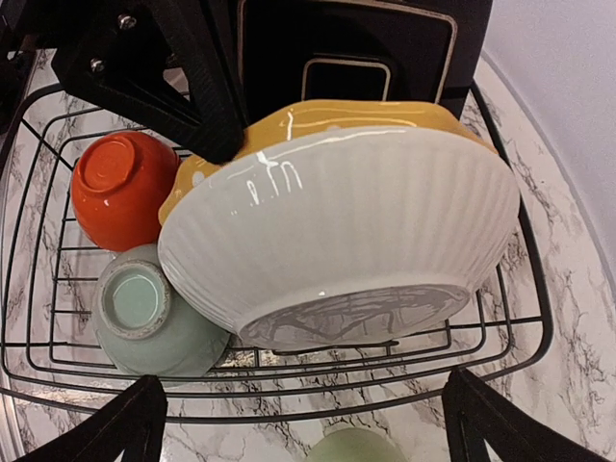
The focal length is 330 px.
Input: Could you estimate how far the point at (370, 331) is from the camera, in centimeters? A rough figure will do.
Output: 16 cm
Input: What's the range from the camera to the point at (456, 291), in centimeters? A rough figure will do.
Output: 13 cm
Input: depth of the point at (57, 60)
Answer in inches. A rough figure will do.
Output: 4 in
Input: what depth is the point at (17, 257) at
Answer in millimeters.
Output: 275 mm
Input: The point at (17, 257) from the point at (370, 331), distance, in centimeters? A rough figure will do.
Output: 37 cm
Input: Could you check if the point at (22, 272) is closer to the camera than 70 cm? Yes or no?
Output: Yes
